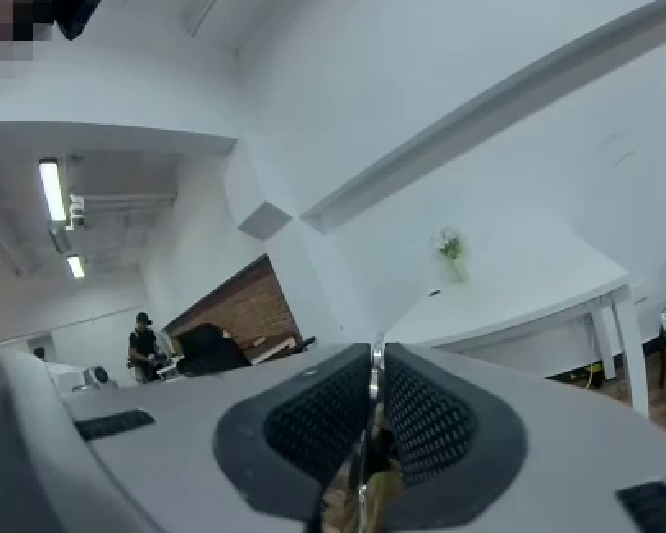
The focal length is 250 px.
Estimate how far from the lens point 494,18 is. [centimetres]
around 59.0cm
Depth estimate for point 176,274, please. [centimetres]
around 402.8cm
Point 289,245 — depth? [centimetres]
around 173.7cm
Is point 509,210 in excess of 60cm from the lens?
yes
